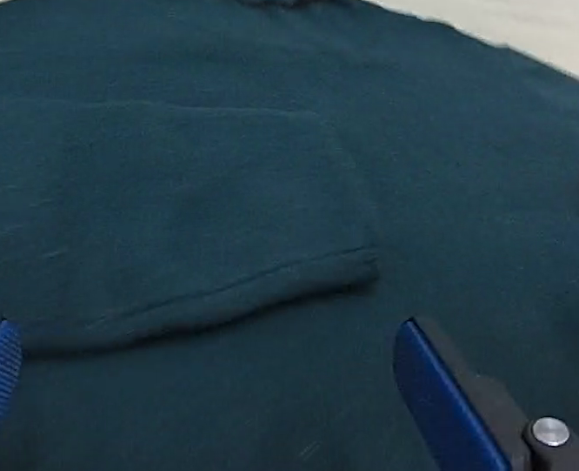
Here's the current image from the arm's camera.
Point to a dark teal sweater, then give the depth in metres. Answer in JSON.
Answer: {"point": [204, 179], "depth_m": 0.207}
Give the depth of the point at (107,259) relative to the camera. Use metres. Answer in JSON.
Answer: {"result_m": 0.171}
